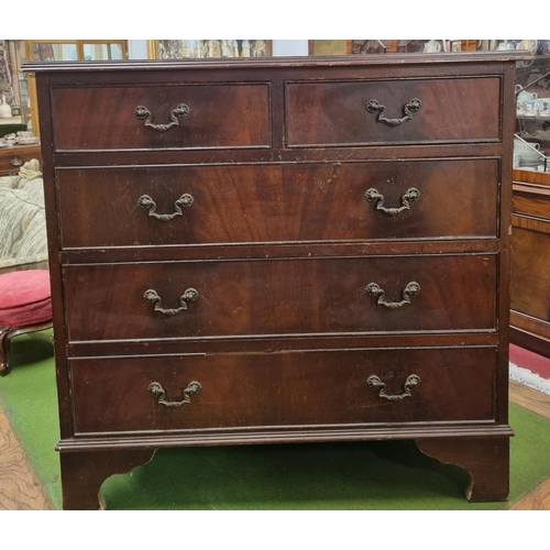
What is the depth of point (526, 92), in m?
2.974
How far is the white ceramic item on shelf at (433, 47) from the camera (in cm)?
327.4
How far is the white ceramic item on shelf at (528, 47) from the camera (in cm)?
300.0
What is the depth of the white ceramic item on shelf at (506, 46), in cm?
308.4
